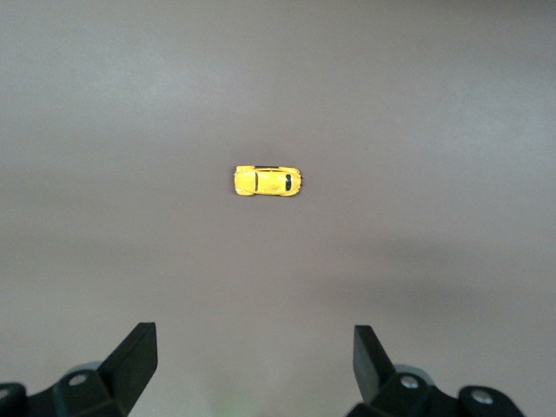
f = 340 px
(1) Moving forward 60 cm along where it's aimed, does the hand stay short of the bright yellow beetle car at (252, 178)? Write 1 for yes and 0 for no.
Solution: 0
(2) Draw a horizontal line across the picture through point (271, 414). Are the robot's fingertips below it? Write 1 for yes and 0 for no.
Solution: 0.
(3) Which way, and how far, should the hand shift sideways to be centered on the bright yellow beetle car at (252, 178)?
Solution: Close to 1.1 in left.
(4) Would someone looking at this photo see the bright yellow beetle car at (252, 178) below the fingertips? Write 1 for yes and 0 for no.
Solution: 0.
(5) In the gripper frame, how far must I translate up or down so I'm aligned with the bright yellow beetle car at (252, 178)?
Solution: Move the gripper 2.6 in up.
